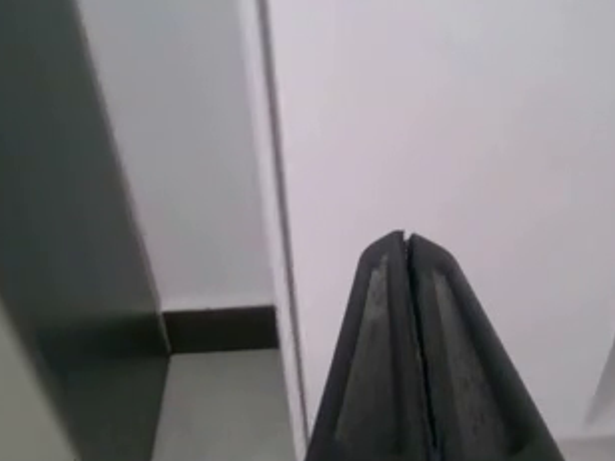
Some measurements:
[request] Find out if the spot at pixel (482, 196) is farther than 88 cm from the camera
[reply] No
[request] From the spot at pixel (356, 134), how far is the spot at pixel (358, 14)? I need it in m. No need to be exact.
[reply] Approximately 0.06 m
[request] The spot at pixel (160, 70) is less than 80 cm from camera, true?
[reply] Yes
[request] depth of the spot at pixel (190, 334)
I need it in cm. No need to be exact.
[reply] Approximately 82 cm
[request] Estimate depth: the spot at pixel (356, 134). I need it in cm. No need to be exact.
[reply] Approximately 36 cm
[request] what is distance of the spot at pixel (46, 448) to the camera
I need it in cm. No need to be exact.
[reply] Approximately 53 cm
